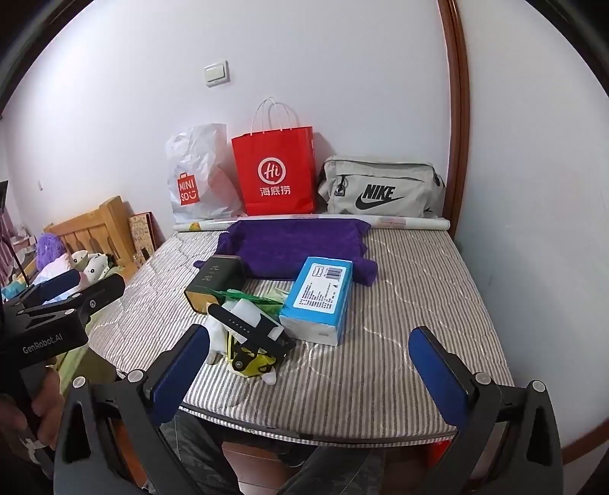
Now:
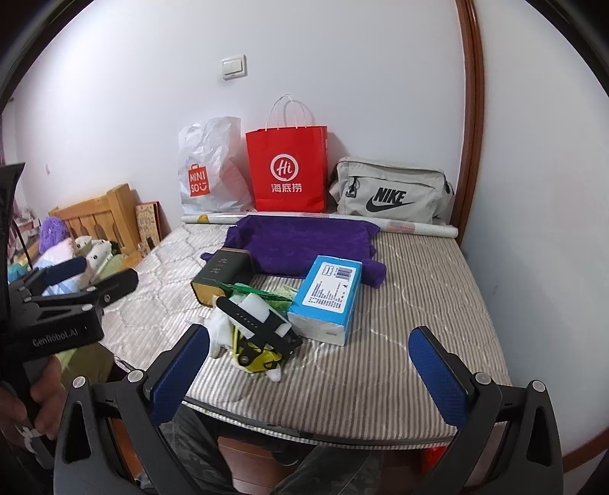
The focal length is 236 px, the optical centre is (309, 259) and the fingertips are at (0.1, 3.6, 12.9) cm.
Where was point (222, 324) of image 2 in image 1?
[216, 331]
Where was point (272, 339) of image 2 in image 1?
[265, 343]
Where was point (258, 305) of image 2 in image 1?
[249, 310]
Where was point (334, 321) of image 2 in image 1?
[325, 321]
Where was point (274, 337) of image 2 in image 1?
[267, 341]
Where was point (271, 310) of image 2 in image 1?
[263, 314]
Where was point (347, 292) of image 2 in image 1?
[338, 292]
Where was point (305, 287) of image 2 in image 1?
[296, 289]
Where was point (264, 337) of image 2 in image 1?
[257, 341]
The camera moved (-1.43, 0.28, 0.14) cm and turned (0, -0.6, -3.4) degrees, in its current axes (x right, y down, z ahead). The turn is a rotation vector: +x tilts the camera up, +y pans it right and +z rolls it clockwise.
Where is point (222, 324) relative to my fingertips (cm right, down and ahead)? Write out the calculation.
In image 1: (216, 331)
Lens distortion: small
Corrected for the turn = (216, 331) rotated by (0, 0.6, 3.4) degrees = (215, 325)
Shift in x = 215 - 222 = -7 px, too small to triangulate
Estimated depth: about 34.6 cm
Right of the camera: about -13.8 cm
Down from the camera: about 10.4 cm
Offset = (right, down, depth) - fingertips = (-13.8, 10.4, 34.6) - (0.1, 3.6, 12.9) = (-13.9, 6.8, 21.7) cm
Between the fingers? no
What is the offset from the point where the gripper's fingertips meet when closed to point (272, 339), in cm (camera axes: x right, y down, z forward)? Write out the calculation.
In image 1: (265, 343)
Lens distortion: small
Corrected for the turn = (265, 343) rotated by (0, 0.6, 3.4) degrees = (263, 340)
Shift in x = 263 - 272 = -9 px, too small to triangulate
Estimated depth: about 32.0 cm
Right of the camera: about -5.2 cm
Down from the camera: about 11.4 cm
Offset = (right, down, depth) - fingertips = (-5.2, 11.4, 32.0) - (0.1, 3.6, 12.9) = (-5.3, 7.8, 19.1) cm
Between the fingers? no
